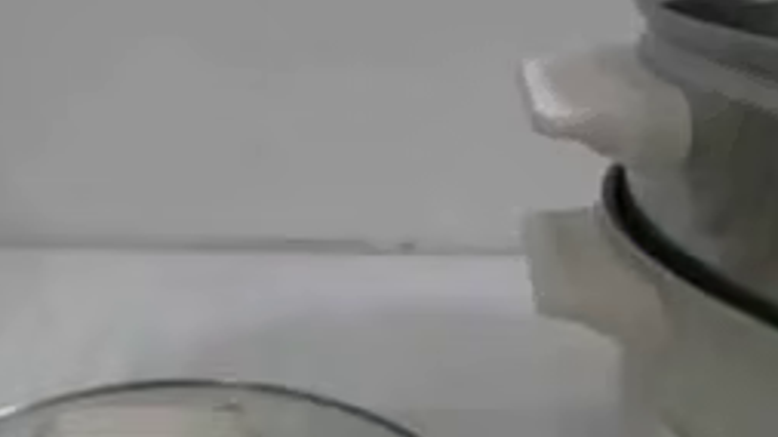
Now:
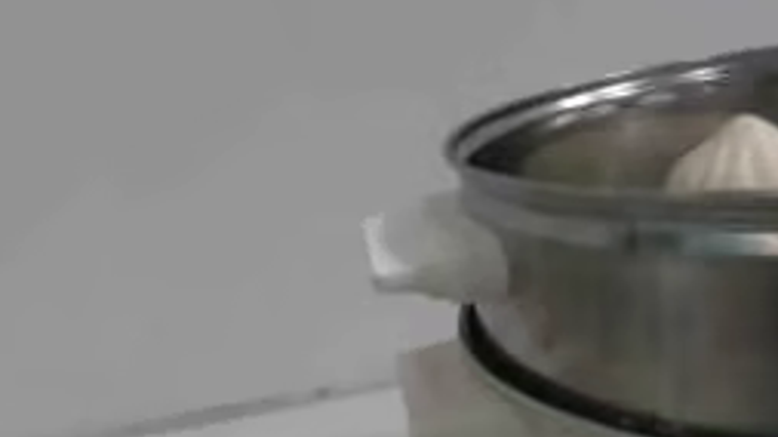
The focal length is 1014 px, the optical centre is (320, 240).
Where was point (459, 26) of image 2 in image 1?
out of view
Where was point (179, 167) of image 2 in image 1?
out of view
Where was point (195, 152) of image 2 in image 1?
out of view
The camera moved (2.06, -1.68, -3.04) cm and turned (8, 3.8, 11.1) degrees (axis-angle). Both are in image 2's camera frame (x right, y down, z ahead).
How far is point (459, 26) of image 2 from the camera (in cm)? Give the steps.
In image 1: out of view, so can't triangulate
Depth by eye ~ 67.6 cm
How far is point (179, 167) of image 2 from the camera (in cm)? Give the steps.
In image 1: out of view, so can't triangulate
Depth by eye ~ 68.3 cm
